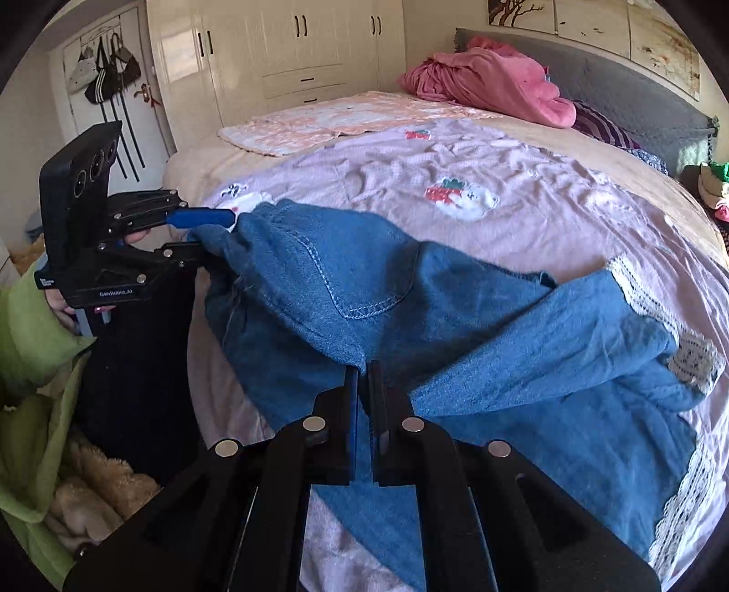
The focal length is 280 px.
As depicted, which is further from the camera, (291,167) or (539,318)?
(291,167)

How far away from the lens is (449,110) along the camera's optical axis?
2.849ft

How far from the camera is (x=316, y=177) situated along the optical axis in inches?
14.91

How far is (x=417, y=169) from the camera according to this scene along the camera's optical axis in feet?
1.198

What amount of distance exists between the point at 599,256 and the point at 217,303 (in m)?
0.384

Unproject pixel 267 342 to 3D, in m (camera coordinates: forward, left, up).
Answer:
(0.177, 0.063, -0.028)

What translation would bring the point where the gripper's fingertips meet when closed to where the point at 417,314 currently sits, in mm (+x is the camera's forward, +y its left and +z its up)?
(33, -31, 27)

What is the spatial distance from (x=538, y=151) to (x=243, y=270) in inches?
26.27

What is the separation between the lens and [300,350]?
0.170m

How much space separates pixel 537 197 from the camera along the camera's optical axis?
30.1cm

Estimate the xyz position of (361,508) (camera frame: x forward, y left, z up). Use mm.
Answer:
(116, 0, -110)

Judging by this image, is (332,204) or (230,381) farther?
(332,204)

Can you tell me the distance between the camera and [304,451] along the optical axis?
65 mm

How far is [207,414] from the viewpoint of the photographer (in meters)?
0.170

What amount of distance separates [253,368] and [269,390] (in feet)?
0.068

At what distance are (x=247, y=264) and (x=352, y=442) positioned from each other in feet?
0.347

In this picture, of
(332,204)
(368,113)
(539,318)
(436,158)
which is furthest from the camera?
(368,113)

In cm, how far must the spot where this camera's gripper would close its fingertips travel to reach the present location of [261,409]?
7.9

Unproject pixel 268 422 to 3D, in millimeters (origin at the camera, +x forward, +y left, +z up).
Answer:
(156, 59, -77)

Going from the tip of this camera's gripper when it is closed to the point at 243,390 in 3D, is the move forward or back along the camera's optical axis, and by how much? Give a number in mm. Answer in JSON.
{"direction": "forward", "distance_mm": 42}

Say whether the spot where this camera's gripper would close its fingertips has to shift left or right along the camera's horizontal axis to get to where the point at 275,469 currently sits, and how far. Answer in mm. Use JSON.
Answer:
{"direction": "left", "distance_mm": 22}

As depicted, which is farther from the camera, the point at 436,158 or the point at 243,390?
the point at 436,158

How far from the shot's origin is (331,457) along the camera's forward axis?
67 mm

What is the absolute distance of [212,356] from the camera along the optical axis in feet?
0.646

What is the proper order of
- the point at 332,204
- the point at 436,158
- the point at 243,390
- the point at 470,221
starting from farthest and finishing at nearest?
1. the point at 436,158
2. the point at 332,204
3. the point at 470,221
4. the point at 243,390

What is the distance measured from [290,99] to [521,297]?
8.130 ft

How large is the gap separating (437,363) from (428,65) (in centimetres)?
180.4
